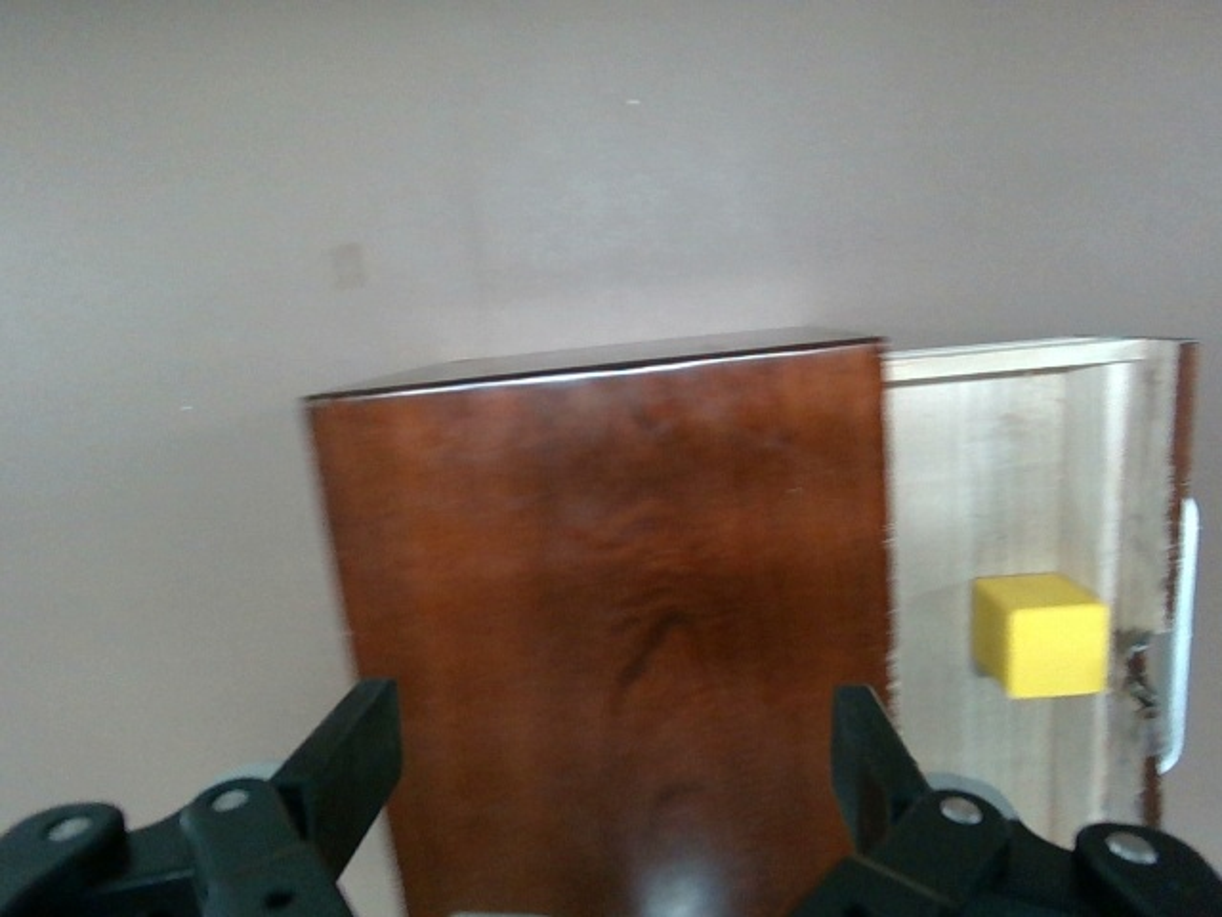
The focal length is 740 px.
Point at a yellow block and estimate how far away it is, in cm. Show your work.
Pixel: (1041, 631)
Endpoints: (1040, 575), (1040, 696)
Size in pixels = 696 - 575 = 121 px
True size: about 6.6 cm
Distance from the camera = focal length * true size / size in pixels = 740 * 6.6 / 121 = 40.4 cm
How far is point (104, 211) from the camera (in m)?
0.528
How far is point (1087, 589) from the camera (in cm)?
39.9
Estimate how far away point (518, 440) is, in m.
0.328
